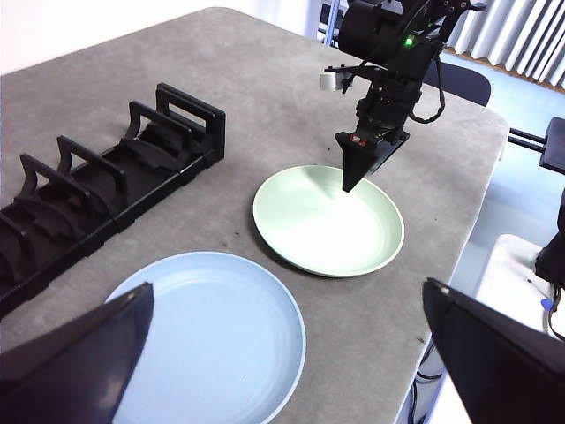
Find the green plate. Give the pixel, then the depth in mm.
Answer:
(309, 230), 528 mm

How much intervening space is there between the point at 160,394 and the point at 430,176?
50.5 cm

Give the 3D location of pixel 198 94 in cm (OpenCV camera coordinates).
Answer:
(-16.7, -21.8, 73.7)

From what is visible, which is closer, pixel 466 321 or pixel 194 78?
pixel 466 321

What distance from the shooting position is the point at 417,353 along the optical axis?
16.82 inches

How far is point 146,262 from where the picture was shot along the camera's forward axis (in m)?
0.461

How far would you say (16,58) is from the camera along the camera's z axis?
70.4 centimetres

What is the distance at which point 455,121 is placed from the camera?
2.610 feet

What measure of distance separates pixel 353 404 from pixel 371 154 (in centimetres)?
29.1

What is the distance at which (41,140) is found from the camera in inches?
23.07

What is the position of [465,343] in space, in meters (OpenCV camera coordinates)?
(0.047, 0.035, 0.107)

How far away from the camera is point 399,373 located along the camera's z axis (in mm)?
409

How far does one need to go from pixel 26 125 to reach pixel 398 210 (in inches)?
22.40

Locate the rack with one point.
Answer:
(98, 195)

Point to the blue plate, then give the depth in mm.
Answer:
(213, 336), 405 mm

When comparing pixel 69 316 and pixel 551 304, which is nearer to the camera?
pixel 69 316

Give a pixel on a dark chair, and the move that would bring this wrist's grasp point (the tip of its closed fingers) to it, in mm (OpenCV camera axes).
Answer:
(463, 84), offset (709, -548, 1505)

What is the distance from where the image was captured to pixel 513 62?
295.4 cm

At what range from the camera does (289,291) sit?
16.92 inches

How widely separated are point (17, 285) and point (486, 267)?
553mm

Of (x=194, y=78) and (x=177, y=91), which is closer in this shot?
(x=177, y=91)
